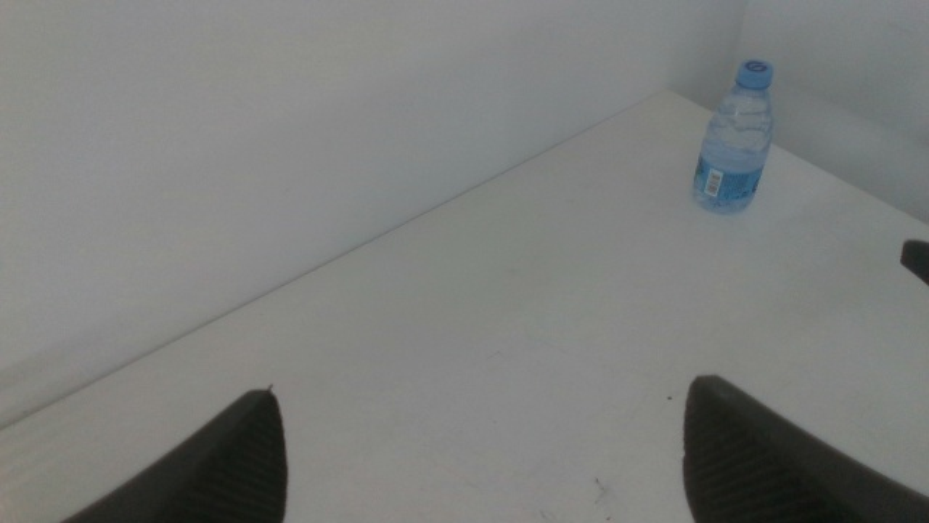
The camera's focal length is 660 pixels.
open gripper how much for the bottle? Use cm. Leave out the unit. 6.3
